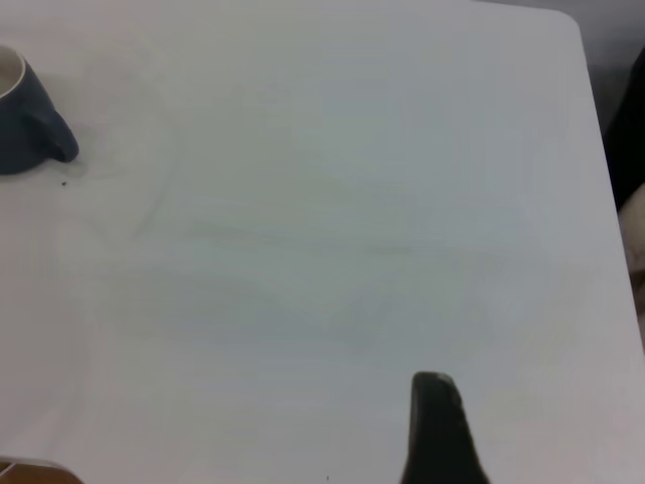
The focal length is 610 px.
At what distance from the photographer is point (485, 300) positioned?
0.522 metres

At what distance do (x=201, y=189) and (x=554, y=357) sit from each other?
338 mm

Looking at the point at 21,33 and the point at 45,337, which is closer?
the point at 45,337

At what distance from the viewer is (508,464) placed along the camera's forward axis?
1.490ft

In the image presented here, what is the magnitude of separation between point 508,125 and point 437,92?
0.264 feet

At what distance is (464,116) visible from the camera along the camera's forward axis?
2.068ft

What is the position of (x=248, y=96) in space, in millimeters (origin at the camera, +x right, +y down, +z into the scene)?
(-70, -155, 629)

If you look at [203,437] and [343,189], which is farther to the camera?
[343,189]

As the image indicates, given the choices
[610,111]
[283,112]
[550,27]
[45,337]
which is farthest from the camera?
[610,111]

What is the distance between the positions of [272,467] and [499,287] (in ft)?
0.792

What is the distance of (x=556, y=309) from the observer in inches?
20.54

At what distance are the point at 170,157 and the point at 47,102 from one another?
0.113m

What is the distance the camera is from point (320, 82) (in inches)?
25.40

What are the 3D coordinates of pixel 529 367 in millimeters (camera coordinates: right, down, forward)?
(170, 96, 493)

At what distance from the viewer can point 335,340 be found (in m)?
0.496

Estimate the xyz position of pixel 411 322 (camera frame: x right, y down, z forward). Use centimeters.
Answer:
(7.8, 6.2, 50.9)

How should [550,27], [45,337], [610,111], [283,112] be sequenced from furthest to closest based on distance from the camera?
[610,111], [550,27], [283,112], [45,337]

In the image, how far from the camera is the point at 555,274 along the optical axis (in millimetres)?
539

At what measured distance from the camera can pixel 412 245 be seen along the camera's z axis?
1.795ft

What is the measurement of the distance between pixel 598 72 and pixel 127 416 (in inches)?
28.31

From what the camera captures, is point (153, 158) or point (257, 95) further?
point (257, 95)

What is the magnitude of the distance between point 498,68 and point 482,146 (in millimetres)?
116

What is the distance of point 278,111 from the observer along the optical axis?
0.621 m
